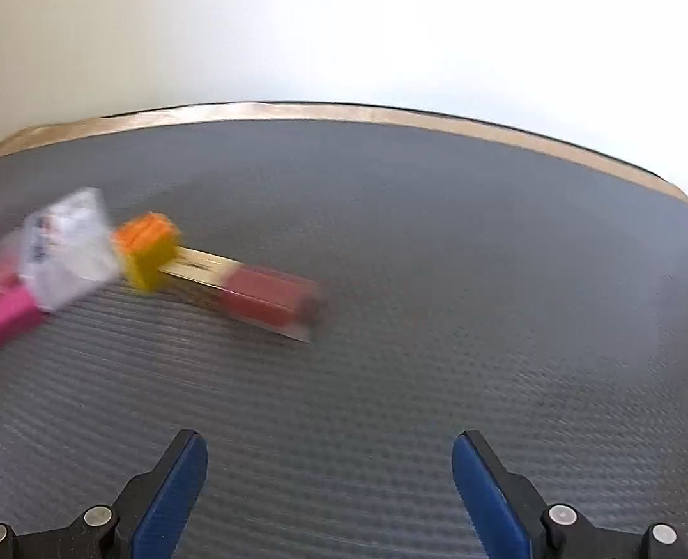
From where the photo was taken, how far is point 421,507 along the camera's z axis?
0.409ft

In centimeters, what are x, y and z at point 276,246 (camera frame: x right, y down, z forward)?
(-4.0, -2.0, 23.1)

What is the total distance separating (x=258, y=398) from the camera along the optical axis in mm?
158

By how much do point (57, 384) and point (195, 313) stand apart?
85 millimetres

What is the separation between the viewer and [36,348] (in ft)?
0.569

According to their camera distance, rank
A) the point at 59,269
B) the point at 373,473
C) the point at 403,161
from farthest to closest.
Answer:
the point at 403,161 → the point at 59,269 → the point at 373,473

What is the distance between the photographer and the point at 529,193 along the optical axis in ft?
0.953

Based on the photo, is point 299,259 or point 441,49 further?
point 441,49

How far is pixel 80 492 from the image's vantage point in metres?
0.121

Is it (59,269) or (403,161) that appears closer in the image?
(59,269)

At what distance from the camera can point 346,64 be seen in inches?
16.23

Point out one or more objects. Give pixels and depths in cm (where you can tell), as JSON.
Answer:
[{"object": "clear pack", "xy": [69, 255]}, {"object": "pink box", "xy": [2, 316]}, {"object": "long red box", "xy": [261, 294]}, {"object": "yellow block", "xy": [149, 255], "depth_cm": 20.1}]

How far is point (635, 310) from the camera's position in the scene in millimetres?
201

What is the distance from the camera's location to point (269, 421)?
5.93 inches

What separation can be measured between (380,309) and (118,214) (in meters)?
0.214

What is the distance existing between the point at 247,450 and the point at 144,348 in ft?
0.257

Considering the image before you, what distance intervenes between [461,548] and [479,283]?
0.140 m

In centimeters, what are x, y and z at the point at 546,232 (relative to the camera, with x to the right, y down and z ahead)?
(14.3, -3.7, 25.3)
